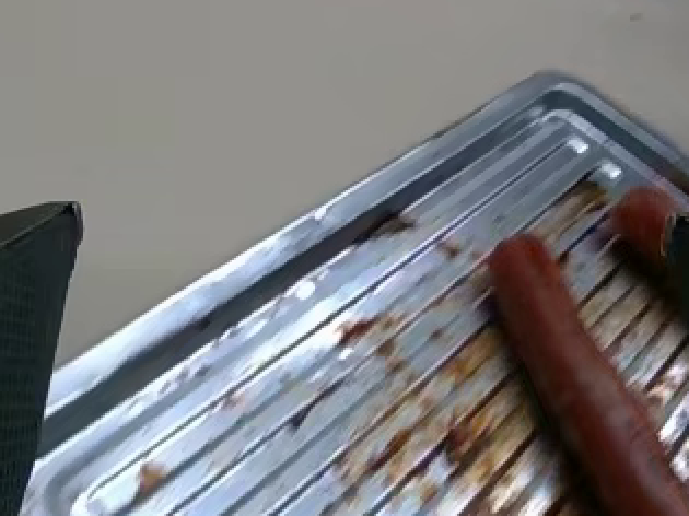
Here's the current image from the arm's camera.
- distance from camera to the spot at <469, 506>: 17.7 cm.
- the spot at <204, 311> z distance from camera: 18.3 cm.
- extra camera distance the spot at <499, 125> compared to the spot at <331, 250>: 5.0 cm.
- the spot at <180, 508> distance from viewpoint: 15.8 cm.
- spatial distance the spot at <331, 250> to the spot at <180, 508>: 7.2 cm.
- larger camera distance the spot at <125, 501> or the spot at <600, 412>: The spot at <600, 412>.
